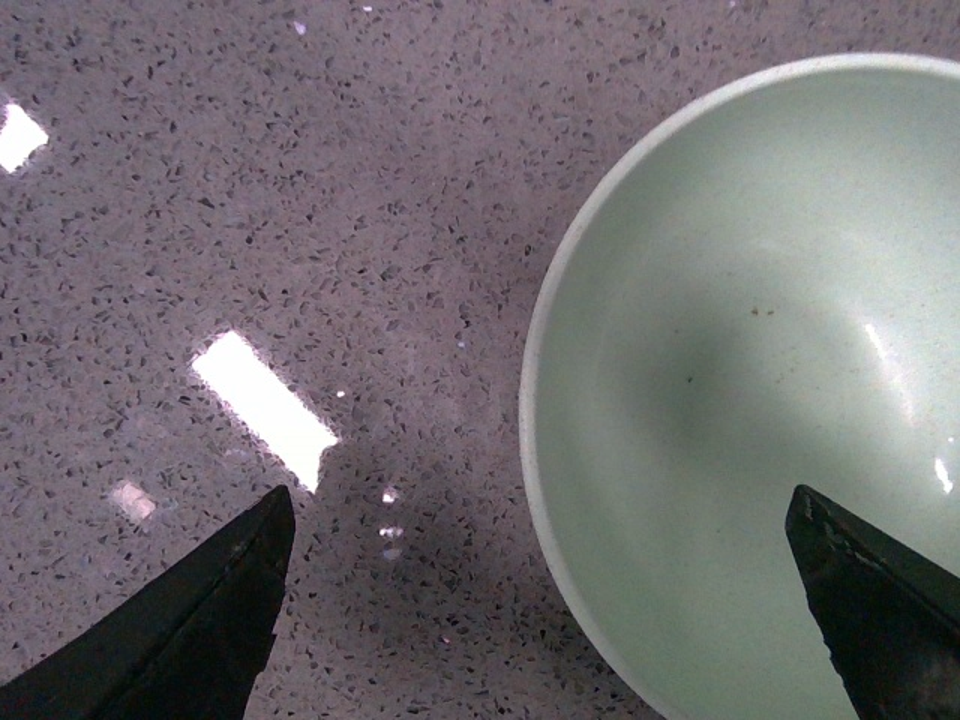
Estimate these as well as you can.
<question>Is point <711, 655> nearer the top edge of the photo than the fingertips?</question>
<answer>No.</answer>
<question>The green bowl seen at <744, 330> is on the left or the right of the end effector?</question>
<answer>Right, judging by the image.</answer>
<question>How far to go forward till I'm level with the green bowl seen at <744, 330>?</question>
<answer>About 6.6 centimetres, forward only.</answer>
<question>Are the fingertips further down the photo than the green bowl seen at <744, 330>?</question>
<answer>Yes.</answer>
